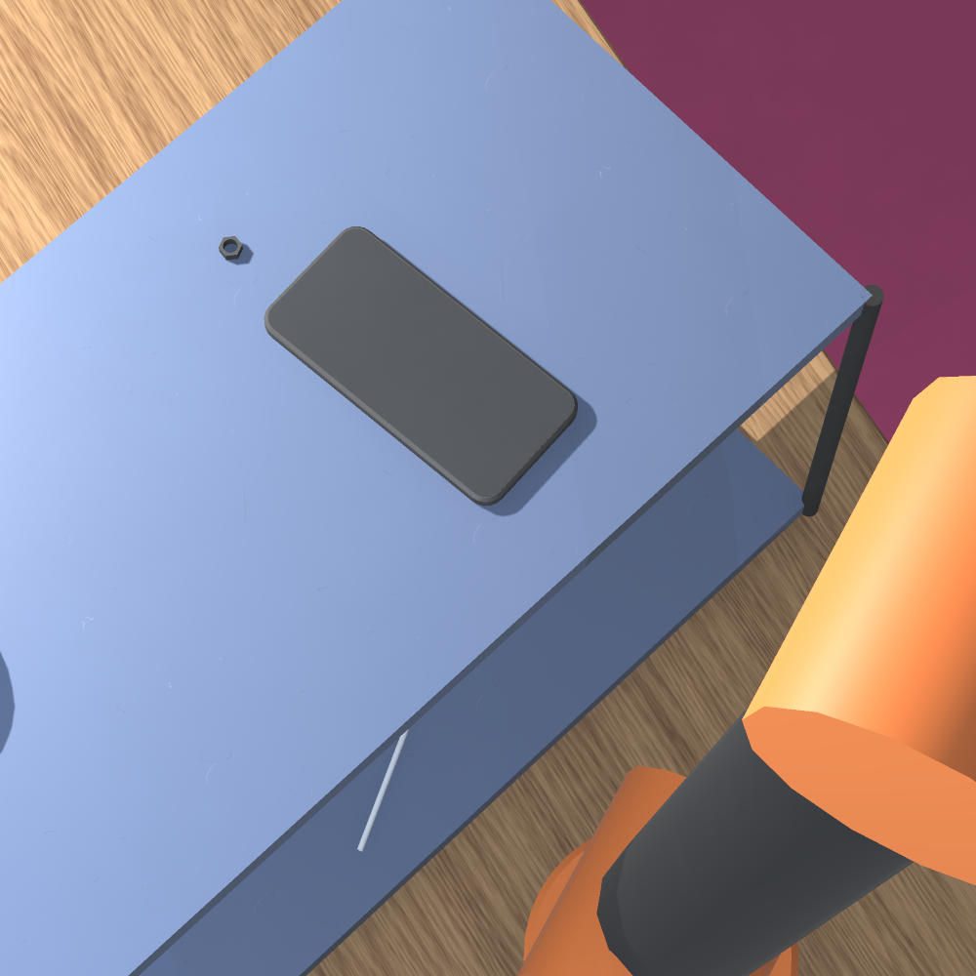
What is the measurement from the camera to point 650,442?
4.401 ft

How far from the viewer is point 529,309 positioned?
1364mm

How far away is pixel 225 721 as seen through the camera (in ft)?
4.253

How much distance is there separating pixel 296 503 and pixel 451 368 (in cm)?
9.4

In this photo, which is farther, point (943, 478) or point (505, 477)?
point (505, 477)

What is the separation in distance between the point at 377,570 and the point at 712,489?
0.357m

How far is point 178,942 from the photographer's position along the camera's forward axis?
154.3 cm

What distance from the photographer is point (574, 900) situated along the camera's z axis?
1.428m

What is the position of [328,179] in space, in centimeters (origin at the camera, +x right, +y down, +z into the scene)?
(-7.5, -14.6, 138.7)

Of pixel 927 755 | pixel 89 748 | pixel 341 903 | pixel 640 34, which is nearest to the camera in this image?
pixel 927 755

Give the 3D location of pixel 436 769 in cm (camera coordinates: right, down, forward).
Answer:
(-2.7, 15.1, 157.5)

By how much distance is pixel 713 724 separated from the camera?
5.244 feet

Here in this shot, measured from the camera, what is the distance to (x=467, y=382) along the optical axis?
4.405ft

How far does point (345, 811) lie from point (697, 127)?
1.083 metres

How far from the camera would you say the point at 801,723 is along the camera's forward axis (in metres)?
0.850

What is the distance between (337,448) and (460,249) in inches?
4.49

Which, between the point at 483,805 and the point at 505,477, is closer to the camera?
the point at 505,477

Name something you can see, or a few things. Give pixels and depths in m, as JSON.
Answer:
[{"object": "nut", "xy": [230, 241], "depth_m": 1.373}]
